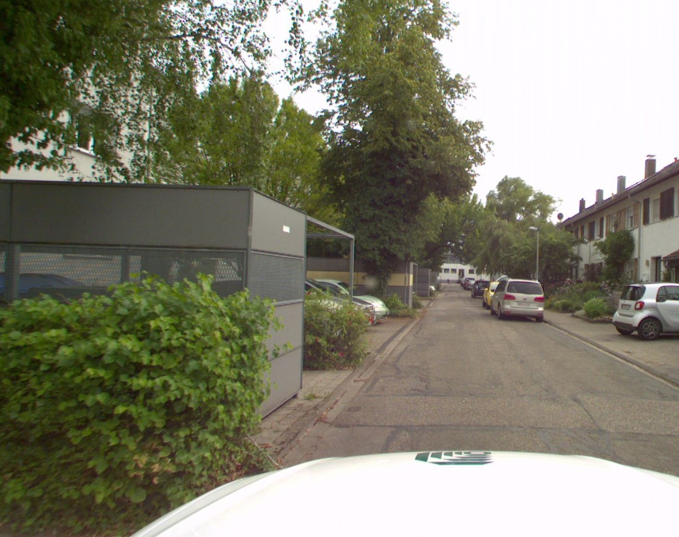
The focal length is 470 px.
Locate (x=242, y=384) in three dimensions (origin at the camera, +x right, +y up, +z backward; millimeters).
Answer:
(-653, -826, -3594)

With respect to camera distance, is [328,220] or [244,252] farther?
[328,220]

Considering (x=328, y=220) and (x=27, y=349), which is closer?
(x=27, y=349)

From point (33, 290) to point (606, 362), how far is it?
8732 millimetres

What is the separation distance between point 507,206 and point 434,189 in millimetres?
60389

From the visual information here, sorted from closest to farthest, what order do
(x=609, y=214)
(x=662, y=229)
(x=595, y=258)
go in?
1. (x=662, y=229)
2. (x=609, y=214)
3. (x=595, y=258)

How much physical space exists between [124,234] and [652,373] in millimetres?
7960

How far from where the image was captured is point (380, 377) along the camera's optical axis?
286 inches

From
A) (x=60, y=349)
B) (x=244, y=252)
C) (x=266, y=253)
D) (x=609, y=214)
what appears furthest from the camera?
(x=609, y=214)

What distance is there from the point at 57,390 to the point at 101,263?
2.04m

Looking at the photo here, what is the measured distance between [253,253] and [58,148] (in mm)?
1818

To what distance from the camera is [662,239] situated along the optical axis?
1768 centimetres

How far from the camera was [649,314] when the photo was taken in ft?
35.5

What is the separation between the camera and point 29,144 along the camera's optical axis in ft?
14.8

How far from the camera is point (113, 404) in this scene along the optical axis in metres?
3.06

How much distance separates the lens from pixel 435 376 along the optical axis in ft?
23.5

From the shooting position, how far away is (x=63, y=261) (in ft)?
16.7

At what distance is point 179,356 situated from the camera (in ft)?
10.7

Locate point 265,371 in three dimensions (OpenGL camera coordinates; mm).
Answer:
(-520, -777, -3791)

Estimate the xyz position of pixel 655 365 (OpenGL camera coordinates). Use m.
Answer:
(5.99, -1.83, -7.75)

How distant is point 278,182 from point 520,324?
41.5ft

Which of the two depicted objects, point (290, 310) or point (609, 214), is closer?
point (290, 310)

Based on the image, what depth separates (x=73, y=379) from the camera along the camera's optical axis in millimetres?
3056
